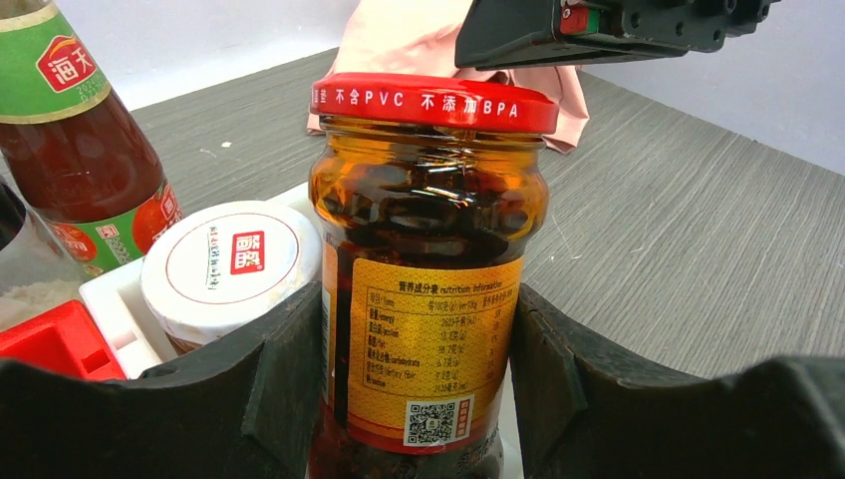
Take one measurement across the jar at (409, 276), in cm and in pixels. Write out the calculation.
True size: about 5.0 cm
Edges: (323, 275), (520, 278)
Apparent size = sqrt((520 - 323)^2 + (278 - 275)^2) = 197 px
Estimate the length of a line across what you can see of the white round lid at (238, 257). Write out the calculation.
True size: about 5.9 cm
Edges: (149, 305), (308, 221)
Apparent size = sqrt((308 - 149)^2 + (305 - 221)^2) = 180 px
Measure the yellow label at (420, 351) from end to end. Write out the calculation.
True size: about 4.1 cm
Edges: (350, 348), (506, 355)
Apparent size = sqrt((506 - 350)^2 + (355 - 348)^2) = 156 px
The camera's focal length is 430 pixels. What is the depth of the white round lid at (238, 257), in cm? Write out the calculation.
Distance from the camera = focal length * true size / apparent size = 430 * 5.9 / 180 = 14.1 cm
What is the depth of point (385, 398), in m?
0.105
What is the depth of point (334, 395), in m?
0.113
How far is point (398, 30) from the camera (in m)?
0.409
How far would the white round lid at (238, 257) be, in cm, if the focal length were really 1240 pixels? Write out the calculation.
Distance from the camera = focal length * true size / apparent size = 1240 * 5.9 / 180 = 40.6 cm
